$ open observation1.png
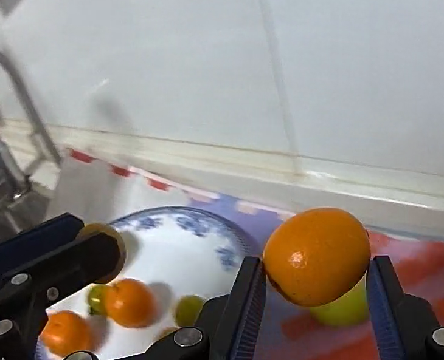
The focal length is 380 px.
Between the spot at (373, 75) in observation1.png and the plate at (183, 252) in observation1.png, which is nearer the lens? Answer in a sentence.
Of the plate at (183, 252) in observation1.png and the spot at (373, 75) in observation1.png, the shallower in depth is the spot at (373, 75) in observation1.png.

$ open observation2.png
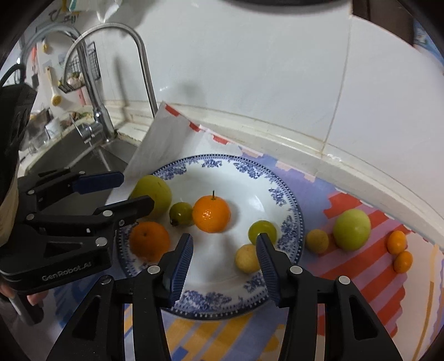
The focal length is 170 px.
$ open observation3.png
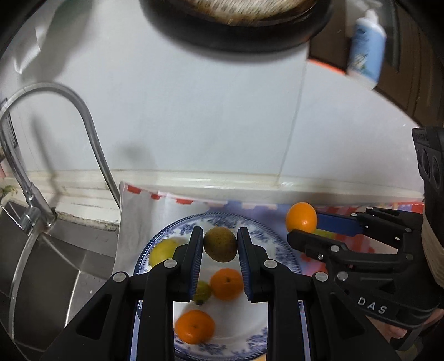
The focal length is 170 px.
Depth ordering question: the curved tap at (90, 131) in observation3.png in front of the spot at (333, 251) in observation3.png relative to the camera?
No.

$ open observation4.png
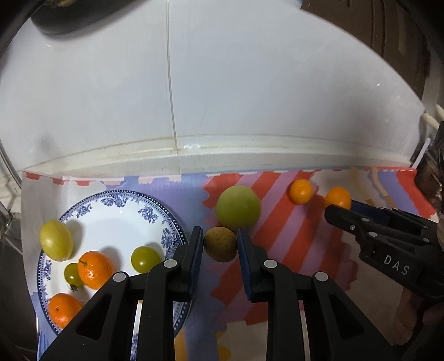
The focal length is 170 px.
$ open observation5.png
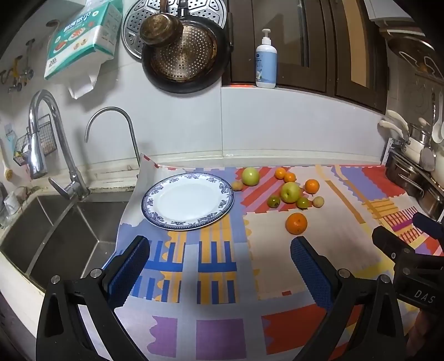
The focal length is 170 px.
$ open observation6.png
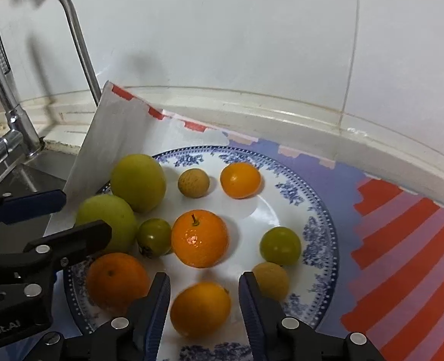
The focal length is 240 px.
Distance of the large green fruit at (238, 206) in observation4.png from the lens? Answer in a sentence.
Looking through the camera, the large green fruit at (238, 206) in observation4.png is about 6.5 inches away.

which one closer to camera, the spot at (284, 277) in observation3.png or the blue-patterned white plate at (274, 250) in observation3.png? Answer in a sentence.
Of the spot at (284, 277) in observation3.png and the blue-patterned white plate at (274, 250) in observation3.png, nearest the camera position is the spot at (284, 277) in observation3.png.

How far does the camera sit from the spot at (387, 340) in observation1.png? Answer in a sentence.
The spot at (387, 340) in observation1.png has a depth from the camera of 3.2 inches.

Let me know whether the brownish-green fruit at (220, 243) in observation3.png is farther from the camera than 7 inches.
No.

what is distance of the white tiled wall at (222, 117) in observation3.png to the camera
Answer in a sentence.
Along the camera's viewing axis, the white tiled wall at (222, 117) in observation3.png is 8.1 inches out.

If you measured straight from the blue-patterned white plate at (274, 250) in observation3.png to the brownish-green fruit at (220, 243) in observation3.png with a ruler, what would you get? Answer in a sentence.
The direct distance between the blue-patterned white plate at (274, 250) in observation3.png and the brownish-green fruit at (220, 243) in observation3.png works out to 5.4 inches.

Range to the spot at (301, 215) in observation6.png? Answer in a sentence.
The spot at (301, 215) in observation6.png sits 7.2 inches from the camera.

